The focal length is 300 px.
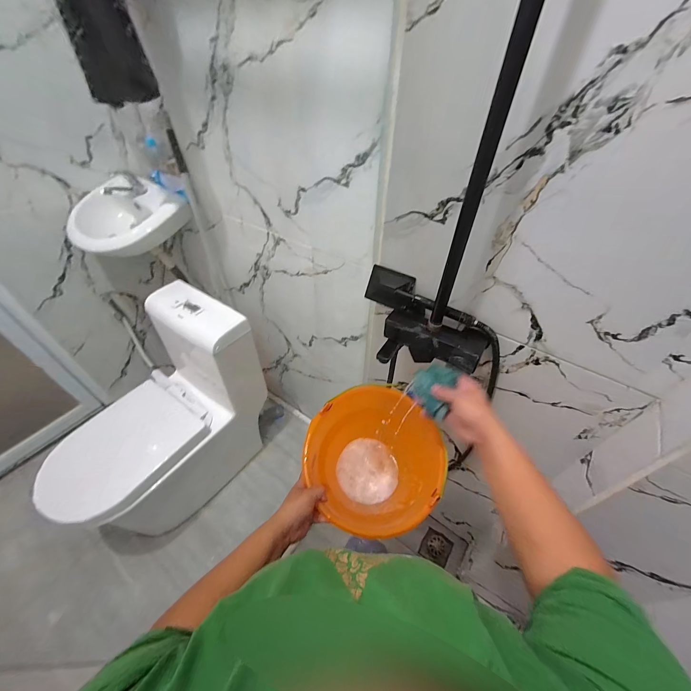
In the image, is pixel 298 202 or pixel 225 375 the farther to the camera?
pixel 225 375

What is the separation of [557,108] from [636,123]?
0.085 m

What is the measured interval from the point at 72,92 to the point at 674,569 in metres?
2.033

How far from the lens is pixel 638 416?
20.68 inches

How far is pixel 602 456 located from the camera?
1.932 ft

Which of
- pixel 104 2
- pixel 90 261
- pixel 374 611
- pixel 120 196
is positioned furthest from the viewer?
pixel 90 261

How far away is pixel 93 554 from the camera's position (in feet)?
4.098

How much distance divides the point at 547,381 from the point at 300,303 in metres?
0.745

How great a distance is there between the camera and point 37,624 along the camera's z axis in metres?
1.138

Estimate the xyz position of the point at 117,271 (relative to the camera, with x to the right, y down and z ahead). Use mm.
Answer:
(-1007, -327, 1337)

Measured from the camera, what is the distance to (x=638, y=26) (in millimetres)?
308

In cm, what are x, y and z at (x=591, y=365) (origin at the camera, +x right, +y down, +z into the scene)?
(43.0, 3.5, 52.7)

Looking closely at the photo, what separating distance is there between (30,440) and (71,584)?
664mm

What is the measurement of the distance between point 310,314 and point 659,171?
860mm

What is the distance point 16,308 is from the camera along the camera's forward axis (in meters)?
1.123

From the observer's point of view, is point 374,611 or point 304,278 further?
point 304,278

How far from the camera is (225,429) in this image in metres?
1.147

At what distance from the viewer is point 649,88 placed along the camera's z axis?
1.068 ft

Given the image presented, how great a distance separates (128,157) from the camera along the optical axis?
3.874 ft

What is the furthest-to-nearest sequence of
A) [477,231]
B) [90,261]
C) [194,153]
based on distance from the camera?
[90,261]
[194,153]
[477,231]

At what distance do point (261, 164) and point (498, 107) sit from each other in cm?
60.7

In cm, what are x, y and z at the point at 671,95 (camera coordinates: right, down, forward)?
(34.5, -26.4, 32.0)

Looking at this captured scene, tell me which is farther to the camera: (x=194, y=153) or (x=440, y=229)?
(x=194, y=153)
